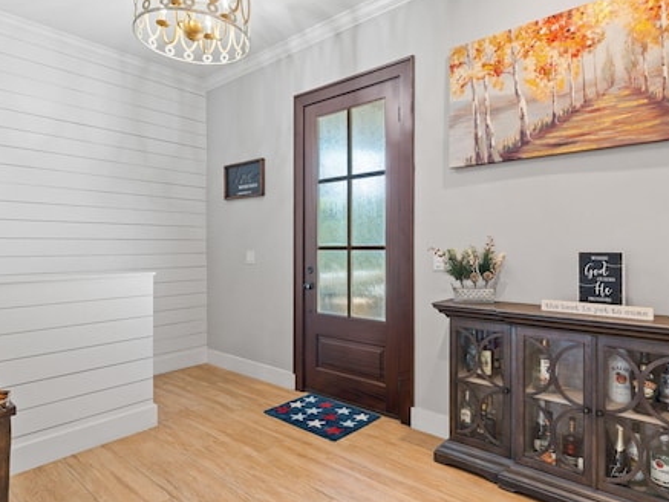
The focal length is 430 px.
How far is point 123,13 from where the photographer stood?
3.26 meters

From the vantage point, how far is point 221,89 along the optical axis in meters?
4.37

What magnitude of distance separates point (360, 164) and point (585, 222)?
1.57m

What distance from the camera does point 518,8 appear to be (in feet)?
7.95

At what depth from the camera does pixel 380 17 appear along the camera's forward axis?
10.0ft

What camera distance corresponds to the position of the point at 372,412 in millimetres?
3085

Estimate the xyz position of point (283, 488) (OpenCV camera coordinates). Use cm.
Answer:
(-25, 119, 215)

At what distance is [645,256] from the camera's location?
202 cm

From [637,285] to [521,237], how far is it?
60 cm

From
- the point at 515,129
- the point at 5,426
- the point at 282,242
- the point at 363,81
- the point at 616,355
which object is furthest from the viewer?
the point at 282,242

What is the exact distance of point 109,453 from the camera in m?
2.56

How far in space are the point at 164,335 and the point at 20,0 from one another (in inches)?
111

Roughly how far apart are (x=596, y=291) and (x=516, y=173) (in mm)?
777

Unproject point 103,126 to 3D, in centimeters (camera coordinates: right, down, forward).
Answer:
(-199, -107, 382)

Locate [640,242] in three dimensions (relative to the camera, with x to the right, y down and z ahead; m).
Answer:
(1.48, -0.04, 2.03)

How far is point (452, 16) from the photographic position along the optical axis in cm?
269

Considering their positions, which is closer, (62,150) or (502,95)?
(502,95)

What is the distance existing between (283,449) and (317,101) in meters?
2.54

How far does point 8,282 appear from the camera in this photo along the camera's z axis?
7.75 feet

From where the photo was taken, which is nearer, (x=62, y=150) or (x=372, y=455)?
(x=372, y=455)

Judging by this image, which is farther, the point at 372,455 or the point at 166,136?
the point at 166,136

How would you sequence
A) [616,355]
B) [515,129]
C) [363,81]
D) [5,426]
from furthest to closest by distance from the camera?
[363,81] → [515,129] → [616,355] → [5,426]

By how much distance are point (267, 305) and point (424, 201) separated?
1788 mm
